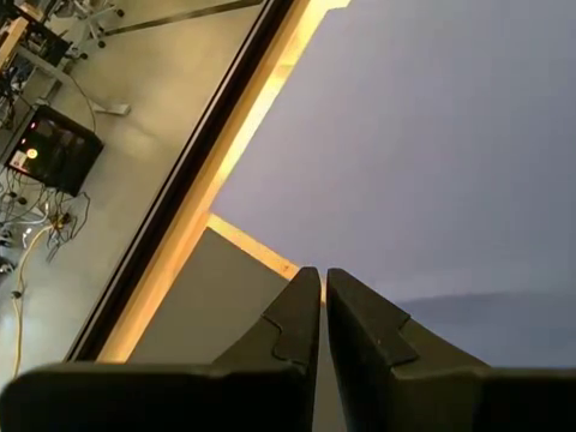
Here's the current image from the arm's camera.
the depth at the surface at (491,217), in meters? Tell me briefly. The surface at (491,217) has a depth from the camera of 0.210 meters.
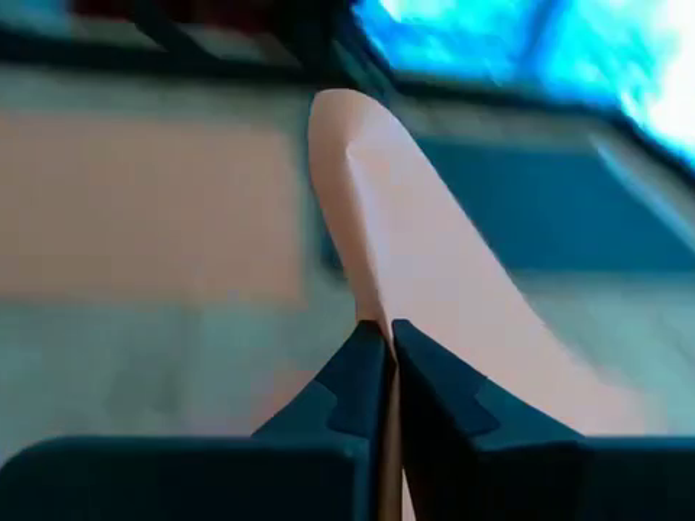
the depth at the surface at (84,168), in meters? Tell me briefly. The surface at (84,168) has a depth from the camera of 0.369 meters.
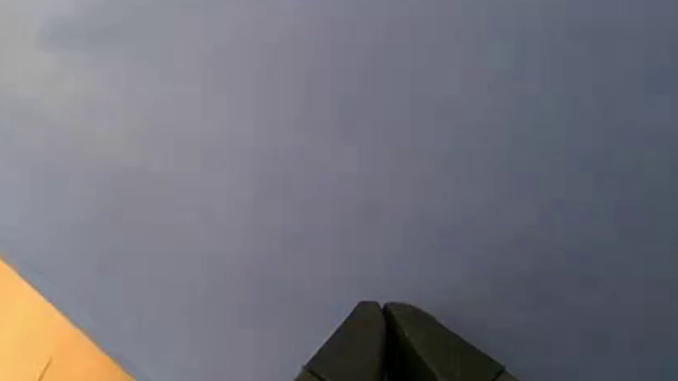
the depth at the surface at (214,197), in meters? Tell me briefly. The surface at (214,197) has a depth from the camera of 0.129 meters.
